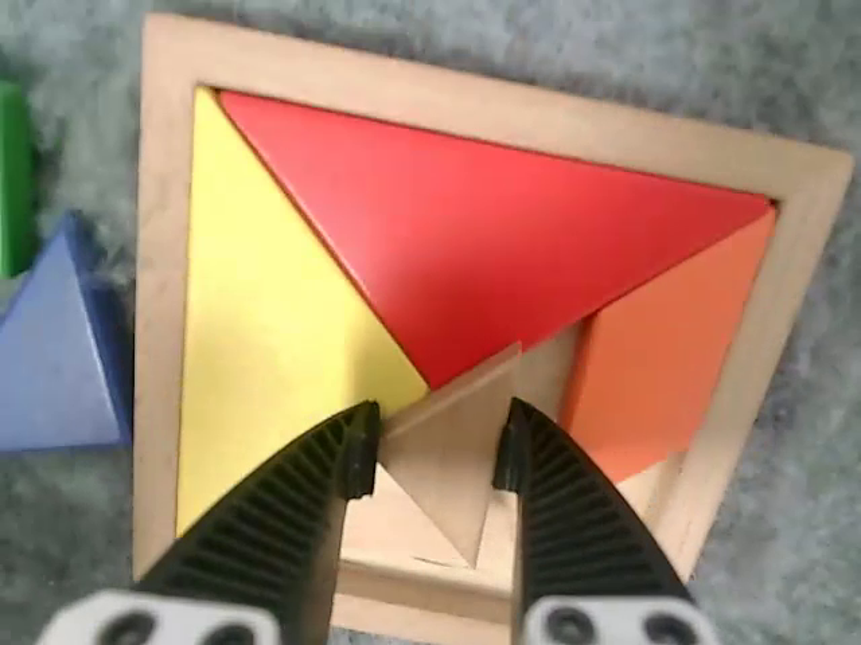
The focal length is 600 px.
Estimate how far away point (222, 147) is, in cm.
11.1
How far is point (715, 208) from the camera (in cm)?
11.0
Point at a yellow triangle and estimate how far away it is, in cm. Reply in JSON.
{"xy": [288, 348], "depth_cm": 12.3}
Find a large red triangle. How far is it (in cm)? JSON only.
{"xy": [476, 245], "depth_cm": 11.4}
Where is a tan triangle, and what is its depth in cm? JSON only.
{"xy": [437, 449], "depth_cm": 12.1}
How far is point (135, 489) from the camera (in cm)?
13.4
